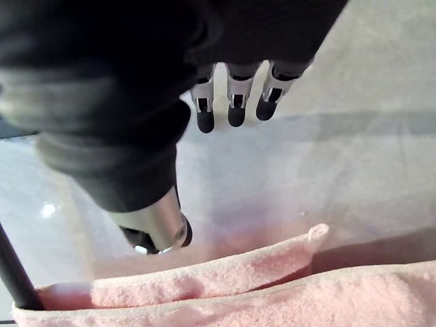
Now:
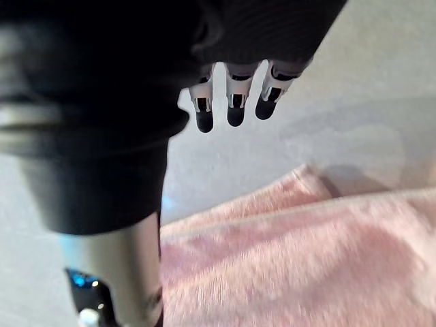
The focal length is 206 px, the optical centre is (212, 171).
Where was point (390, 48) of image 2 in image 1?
out of view
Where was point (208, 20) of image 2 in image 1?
on the gripper
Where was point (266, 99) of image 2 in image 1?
on the gripper
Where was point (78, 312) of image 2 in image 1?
on the gripper
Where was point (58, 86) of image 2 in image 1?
on the gripper
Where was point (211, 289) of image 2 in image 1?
hidden
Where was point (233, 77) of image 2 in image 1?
on the gripper
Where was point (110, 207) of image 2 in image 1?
on the gripper
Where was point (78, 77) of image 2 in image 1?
on the gripper
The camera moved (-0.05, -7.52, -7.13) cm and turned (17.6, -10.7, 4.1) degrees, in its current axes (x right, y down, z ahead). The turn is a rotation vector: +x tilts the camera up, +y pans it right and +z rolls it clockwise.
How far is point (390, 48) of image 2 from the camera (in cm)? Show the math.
Same point in image 1: out of view, so can't triangulate
Estimated depth: about 21.7 cm
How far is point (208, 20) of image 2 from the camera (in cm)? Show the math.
Same point in image 1: it moves with the camera, so can't triangulate
Estimated depth: about 5.1 cm
